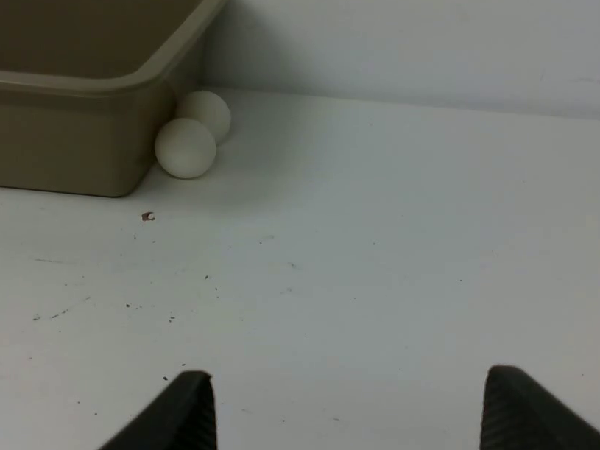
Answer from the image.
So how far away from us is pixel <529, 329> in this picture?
That's 35.4 cm.
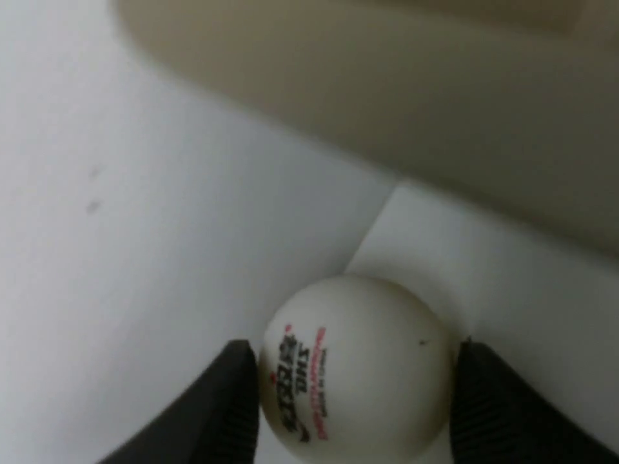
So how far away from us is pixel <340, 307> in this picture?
That's 10.8 cm.
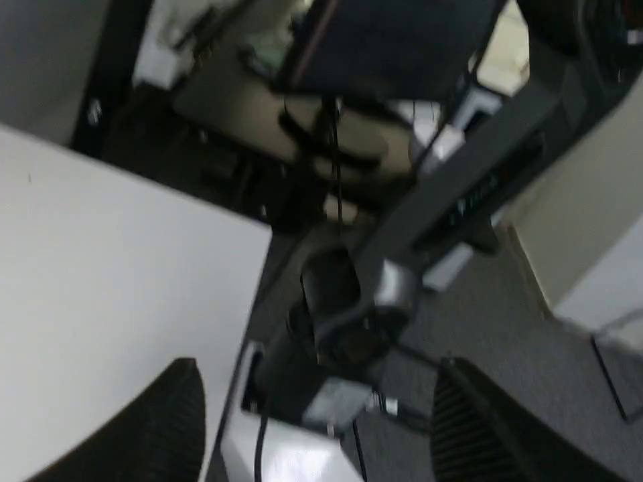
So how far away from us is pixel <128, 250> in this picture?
That's 61.5 cm.
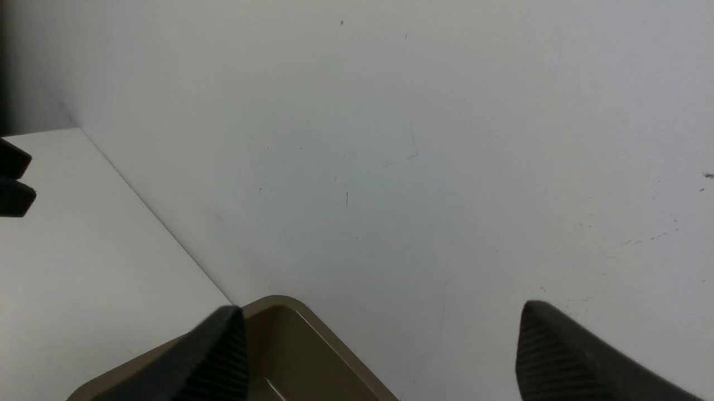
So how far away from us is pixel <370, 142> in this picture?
That's 41.3 cm.
